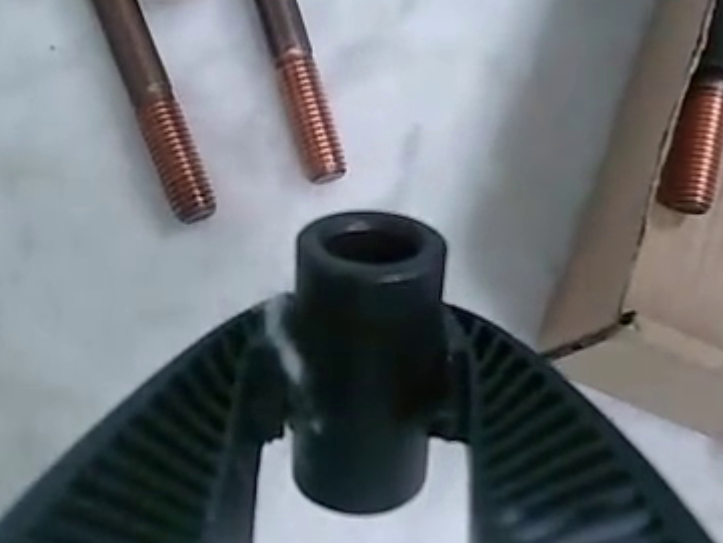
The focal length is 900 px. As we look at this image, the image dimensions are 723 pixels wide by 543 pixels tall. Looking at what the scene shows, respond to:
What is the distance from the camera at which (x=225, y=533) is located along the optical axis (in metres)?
0.10

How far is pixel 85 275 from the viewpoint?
7.87 inches

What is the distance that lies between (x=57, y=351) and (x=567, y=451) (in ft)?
0.42

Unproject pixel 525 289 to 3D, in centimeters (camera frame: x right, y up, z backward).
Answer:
(3.7, -0.4, -20.4)

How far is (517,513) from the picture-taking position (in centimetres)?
9.2

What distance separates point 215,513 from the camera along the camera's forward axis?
94 mm

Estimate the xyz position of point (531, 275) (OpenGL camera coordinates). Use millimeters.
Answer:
(39, -1, -204)

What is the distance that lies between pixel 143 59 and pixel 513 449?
137 millimetres

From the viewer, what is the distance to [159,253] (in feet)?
0.66

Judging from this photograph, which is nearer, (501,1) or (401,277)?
(401,277)

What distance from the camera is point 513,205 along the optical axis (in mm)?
208

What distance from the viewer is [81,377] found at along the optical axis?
195 mm

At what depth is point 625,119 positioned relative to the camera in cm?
20.4

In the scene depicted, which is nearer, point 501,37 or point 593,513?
point 593,513

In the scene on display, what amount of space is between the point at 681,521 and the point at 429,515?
10.7 cm

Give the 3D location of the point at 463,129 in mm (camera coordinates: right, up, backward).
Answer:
(24, 34, -212)

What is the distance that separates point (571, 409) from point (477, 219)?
10.4 centimetres

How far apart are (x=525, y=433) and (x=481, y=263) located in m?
0.10

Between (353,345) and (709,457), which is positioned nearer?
(353,345)

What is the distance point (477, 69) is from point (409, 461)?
0.12 meters

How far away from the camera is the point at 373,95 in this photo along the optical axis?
21.3 centimetres
